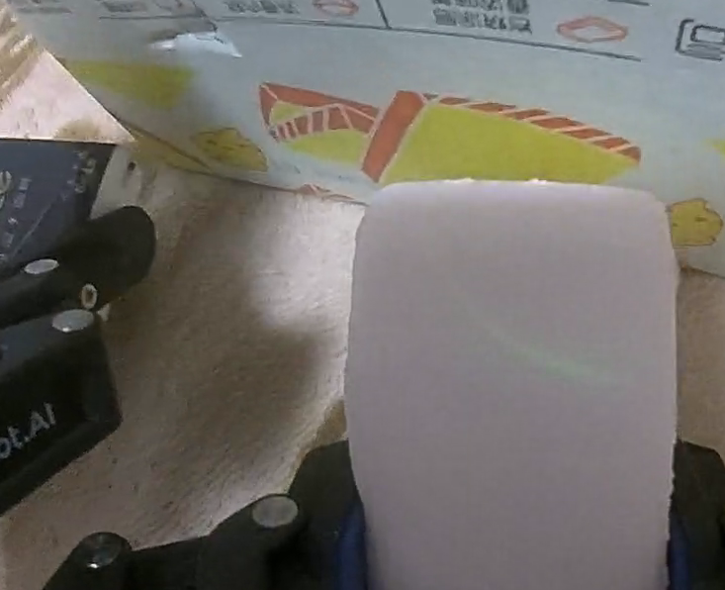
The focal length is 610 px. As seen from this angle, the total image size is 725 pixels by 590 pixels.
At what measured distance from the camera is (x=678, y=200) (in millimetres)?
117

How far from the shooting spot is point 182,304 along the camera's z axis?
7.67 inches

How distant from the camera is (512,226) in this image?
0.07 meters

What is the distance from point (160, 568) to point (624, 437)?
0.205 feet

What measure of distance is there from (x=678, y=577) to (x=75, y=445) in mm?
85

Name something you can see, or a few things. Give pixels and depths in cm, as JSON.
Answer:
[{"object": "pale pink soft roll cushion", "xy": [515, 415], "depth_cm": 6.9}, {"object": "tissue pack", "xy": [11, 216], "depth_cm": 13.4}, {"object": "box", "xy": [543, 78], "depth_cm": 9.4}]

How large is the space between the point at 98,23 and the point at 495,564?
0.443ft

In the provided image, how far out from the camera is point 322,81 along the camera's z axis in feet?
0.40

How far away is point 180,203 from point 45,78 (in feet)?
0.45

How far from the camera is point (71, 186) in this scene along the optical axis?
0.436ft

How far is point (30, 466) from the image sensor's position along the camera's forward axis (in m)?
0.08

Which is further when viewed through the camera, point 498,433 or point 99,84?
point 99,84

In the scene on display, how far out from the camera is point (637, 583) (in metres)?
0.06

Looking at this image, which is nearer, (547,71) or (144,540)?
(547,71)

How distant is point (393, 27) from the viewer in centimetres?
9.5

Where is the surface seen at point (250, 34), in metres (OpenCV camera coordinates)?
(-0.024, -0.050, 0.111)

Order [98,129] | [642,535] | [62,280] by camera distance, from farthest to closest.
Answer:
1. [98,129]
2. [62,280]
3. [642,535]

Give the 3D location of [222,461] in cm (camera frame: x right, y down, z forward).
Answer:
(-4.3, 4.9, 17.4)
